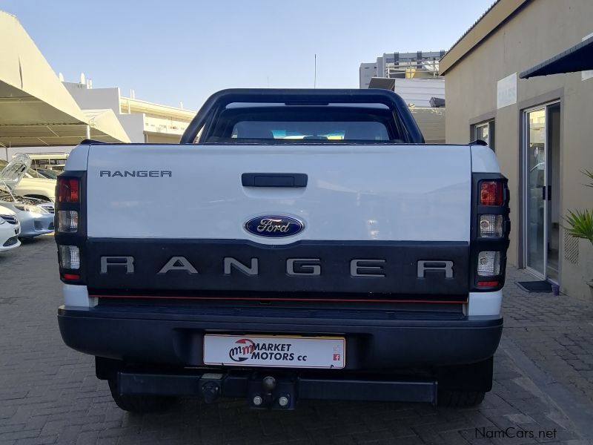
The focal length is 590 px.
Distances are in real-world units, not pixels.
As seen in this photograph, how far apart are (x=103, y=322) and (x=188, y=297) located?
16.2 inches

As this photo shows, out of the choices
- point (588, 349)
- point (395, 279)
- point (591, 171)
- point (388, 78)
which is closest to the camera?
point (395, 279)

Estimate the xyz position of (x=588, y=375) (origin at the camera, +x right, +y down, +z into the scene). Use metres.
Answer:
(2.14, 1.12, 4.33)

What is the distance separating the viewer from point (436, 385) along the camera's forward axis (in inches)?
108

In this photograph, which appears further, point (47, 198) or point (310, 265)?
point (47, 198)

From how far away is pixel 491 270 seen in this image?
2740 mm

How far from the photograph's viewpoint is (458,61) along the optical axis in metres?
11.3

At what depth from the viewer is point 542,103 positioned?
24.7 feet

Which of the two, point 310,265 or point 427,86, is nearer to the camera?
point 310,265

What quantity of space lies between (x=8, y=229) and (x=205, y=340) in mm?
8192

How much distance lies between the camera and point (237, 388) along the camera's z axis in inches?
110

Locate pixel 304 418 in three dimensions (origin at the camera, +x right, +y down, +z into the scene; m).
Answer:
(0.05, 1.23, 3.69)

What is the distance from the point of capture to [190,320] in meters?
2.74

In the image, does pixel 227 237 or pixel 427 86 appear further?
pixel 427 86

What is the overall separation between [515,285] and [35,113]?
43.1 feet

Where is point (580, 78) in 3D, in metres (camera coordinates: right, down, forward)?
(3.09, -1.56, 6.44)

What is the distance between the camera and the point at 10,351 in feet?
17.0

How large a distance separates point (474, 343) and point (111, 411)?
241 cm

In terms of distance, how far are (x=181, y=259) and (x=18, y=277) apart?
23.2 feet

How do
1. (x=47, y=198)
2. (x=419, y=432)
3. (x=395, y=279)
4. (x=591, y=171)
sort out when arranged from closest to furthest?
1. (x=395, y=279)
2. (x=419, y=432)
3. (x=591, y=171)
4. (x=47, y=198)

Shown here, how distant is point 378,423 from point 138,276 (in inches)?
70.4

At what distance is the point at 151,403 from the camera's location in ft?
12.1

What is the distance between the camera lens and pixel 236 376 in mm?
2818
